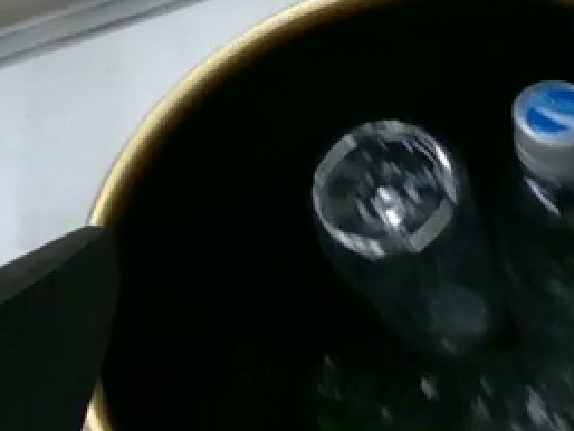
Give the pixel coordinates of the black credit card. Not in view.
